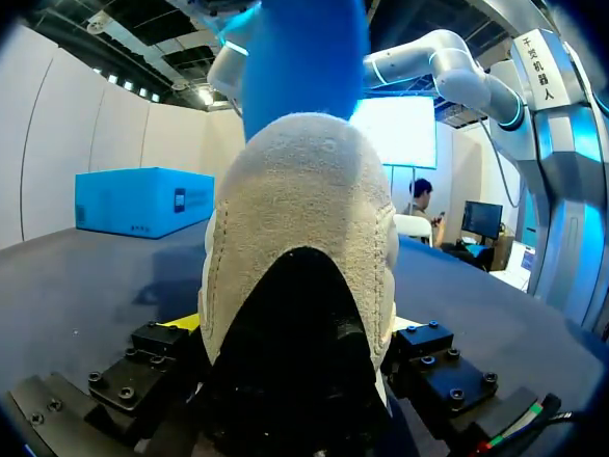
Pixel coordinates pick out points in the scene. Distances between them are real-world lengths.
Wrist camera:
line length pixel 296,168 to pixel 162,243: 36.7 cm
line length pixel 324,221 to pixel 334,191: 1.2 cm
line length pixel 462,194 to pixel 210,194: 274.1 cm
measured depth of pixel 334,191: 7.8 cm
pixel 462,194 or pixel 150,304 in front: Pixel 150,304
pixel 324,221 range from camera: 7.5 cm
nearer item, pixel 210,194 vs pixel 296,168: Pixel 296,168
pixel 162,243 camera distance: 33.8 cm
